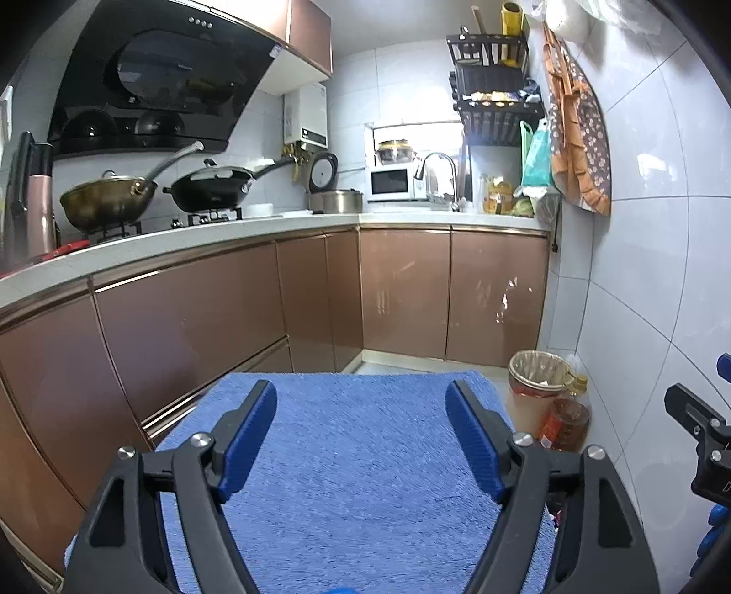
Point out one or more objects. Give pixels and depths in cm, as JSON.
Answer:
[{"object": "oil bottle", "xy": [564, 422], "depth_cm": 65.6}, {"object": "sink tap", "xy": [455, 182], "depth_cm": 152.6}, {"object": "liner", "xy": [534, 389], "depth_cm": 78.9}, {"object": "microwave", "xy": [392, 182], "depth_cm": 170.5}, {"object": "table", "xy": [365, 457], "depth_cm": 37.1}]

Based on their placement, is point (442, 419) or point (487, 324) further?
point (487, 324)

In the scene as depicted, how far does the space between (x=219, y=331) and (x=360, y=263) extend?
871mm

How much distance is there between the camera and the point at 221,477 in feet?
0.20

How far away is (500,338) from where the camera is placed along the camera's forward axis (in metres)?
1.22

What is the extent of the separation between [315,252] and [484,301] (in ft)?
2.54

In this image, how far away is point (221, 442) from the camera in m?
0.07

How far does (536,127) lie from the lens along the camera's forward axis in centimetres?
87.0

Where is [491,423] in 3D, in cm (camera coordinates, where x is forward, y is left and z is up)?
(8.2, -4.4, -3.9)

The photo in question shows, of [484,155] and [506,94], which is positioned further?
[484,155]

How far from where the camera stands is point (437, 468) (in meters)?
0.34

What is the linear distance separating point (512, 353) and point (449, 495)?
1.11 m

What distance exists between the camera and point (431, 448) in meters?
0.38

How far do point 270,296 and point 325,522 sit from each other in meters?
0.68

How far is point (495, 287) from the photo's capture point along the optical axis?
1159 millimetres

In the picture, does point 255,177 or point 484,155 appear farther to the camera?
point 484,155

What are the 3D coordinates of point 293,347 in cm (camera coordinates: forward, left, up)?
(96.3, 23.8, -14.3)

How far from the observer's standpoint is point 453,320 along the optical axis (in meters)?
1.29
